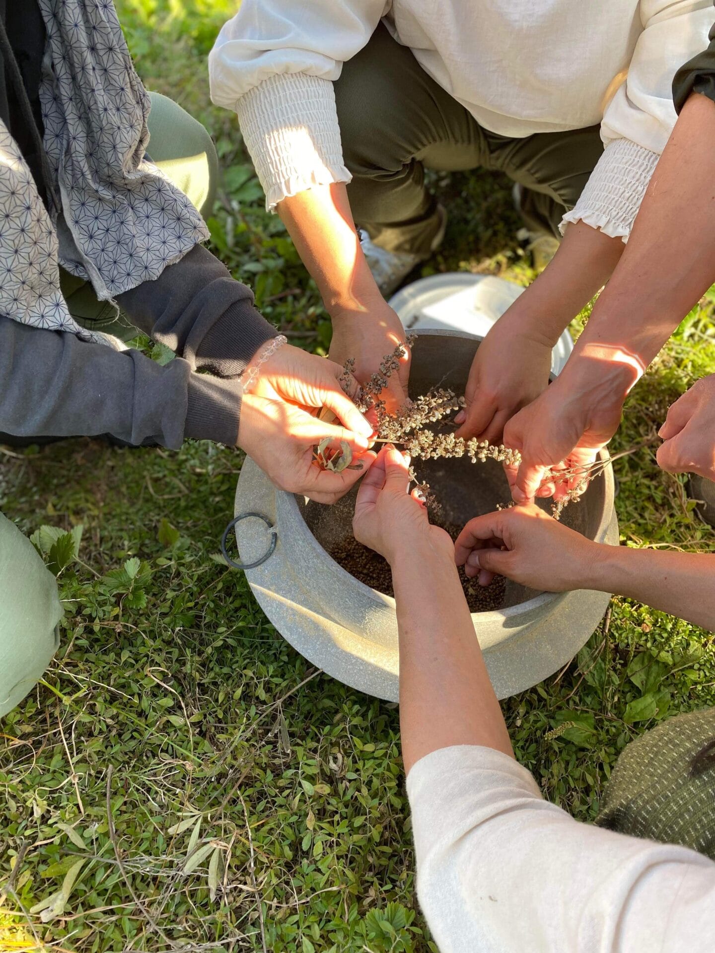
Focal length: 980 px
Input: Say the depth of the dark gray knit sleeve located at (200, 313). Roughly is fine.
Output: Around 93 cm.
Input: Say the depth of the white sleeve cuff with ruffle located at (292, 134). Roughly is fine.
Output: Around 91 cm.
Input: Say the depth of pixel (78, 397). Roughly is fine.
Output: Around 84 cm.
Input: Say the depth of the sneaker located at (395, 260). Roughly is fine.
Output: Around 130 cm.
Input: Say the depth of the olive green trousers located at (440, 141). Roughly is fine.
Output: Around 109 cm.
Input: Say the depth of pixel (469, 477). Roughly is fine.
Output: Around 110 cm.
